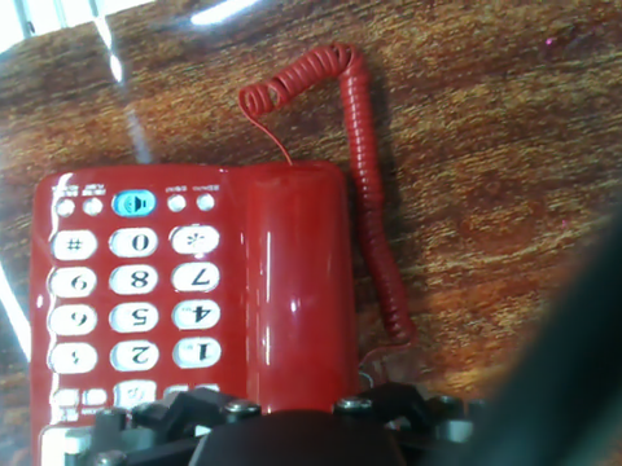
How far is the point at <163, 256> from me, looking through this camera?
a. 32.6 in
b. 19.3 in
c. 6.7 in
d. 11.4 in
d
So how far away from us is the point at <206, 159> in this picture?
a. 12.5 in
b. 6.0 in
a
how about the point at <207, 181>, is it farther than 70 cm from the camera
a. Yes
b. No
b
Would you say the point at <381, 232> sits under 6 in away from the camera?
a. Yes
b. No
b
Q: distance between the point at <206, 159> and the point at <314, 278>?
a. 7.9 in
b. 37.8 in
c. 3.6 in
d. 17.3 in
c
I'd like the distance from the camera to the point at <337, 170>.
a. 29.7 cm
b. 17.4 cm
a
